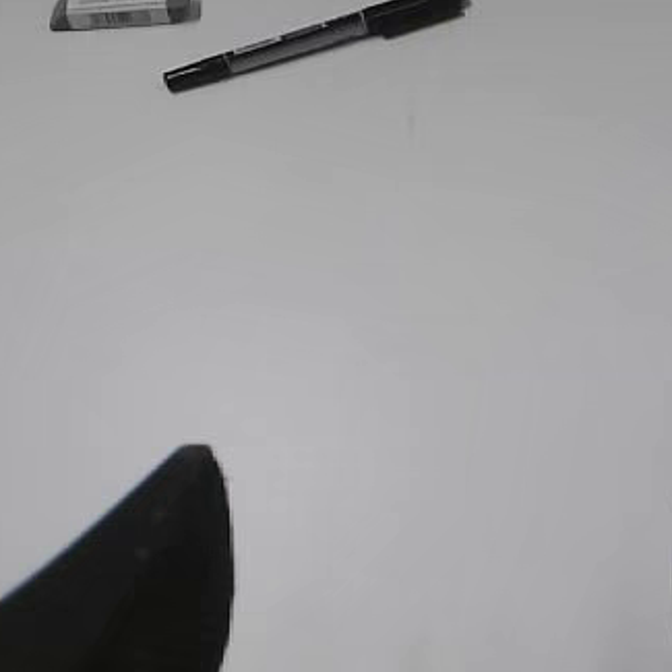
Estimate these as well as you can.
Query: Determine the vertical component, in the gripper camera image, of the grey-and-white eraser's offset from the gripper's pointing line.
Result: Up 1.1 centimetres
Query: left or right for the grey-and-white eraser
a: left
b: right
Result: a
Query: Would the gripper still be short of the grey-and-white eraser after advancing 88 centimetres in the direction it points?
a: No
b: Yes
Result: a
